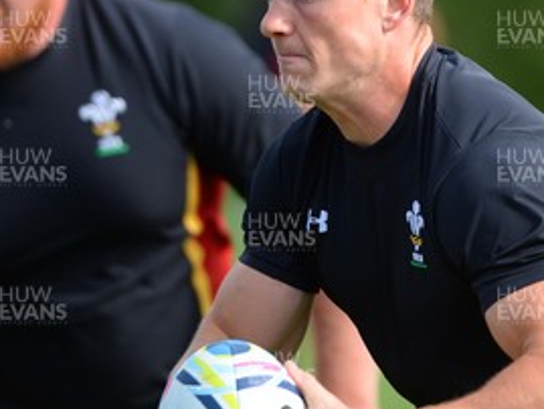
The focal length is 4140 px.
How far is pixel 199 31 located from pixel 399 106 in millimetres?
2506

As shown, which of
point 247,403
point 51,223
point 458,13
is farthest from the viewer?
point 458,13

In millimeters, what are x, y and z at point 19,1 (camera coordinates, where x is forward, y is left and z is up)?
(11063, 676, 543)

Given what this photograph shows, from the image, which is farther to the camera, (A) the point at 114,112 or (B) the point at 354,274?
(A) the point at 114,112

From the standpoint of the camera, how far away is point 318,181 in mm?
9367

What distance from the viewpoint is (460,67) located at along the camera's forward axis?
29.7ft

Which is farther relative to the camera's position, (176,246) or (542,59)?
(542,59)

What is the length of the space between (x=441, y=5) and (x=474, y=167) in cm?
4163

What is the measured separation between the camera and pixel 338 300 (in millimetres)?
9400

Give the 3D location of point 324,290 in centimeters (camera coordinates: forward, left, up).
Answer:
(952, -12, -20)

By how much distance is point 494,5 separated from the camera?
168 feet

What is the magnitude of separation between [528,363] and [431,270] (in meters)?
0.88

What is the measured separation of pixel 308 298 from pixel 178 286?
188cm

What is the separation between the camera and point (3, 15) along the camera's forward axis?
36.3 ft

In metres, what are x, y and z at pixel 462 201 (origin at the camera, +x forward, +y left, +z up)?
(8.44, -0.39, 0.01)

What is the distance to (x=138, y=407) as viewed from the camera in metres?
11.4

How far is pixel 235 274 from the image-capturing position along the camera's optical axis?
971cm

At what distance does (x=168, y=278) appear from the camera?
1145 cm

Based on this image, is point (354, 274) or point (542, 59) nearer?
point (354, 274)

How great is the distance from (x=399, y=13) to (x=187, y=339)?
8.60 feet

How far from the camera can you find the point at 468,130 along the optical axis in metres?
8.65

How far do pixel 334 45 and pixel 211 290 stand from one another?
292 cm

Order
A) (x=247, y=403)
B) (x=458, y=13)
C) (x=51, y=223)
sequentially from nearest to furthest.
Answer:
(x=247, y=403) → (x=51, y=223) → (x=458, y=13)
